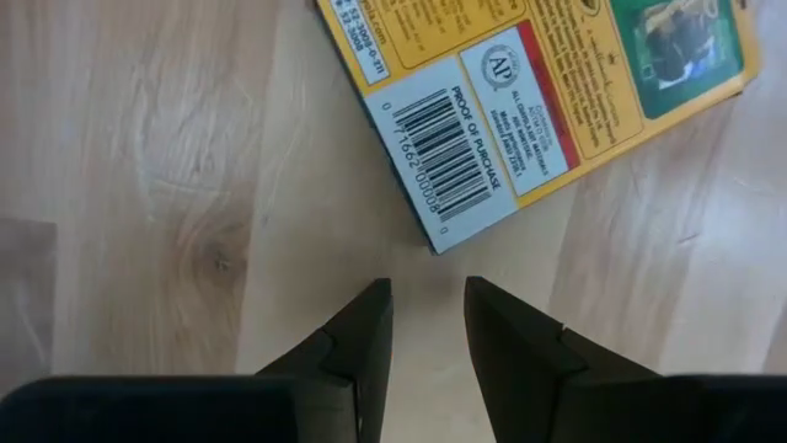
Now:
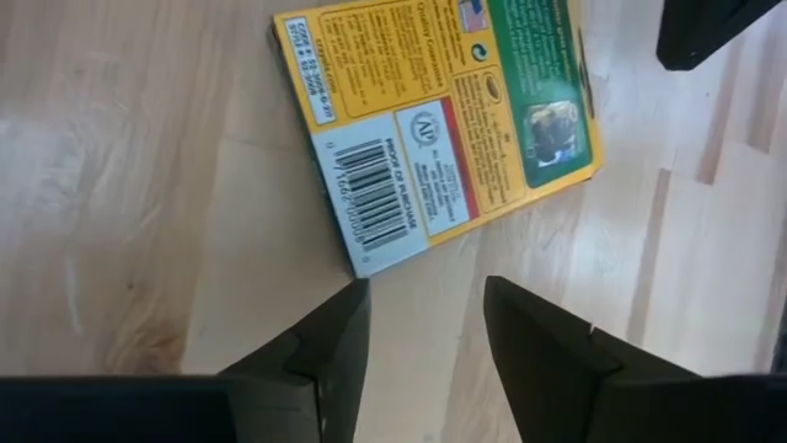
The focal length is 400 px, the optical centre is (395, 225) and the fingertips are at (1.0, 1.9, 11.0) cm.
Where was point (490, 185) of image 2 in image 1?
[592, 123]
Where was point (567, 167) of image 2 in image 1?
[703, 84]
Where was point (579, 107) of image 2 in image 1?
out of view
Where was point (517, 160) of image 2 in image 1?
[627, 86]
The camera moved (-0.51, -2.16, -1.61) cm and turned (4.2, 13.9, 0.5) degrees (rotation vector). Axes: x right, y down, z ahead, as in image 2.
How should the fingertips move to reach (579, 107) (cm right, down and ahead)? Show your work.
In image 1: out of view, so can't triangulate
Depth ≈ 13.8 cm
Right of the camera = (x − centre x) × depth ÷ focal length = (579 − 395) × 13.8 ÷ 400 = 6.3 cm
Down from the camera = (y − centre y) × depth ÷ focal length = (107 − 225) × 13.8 ÷ 400 = -4.1 cm
Offset = (right, down, depth) − fingertips = (6.3, -4.1, 13.8) − (1.0, 1.9, 11.0) = (5.3, -6.0, 2.8) cm
If I closed now, would that point be between the fingertips? no
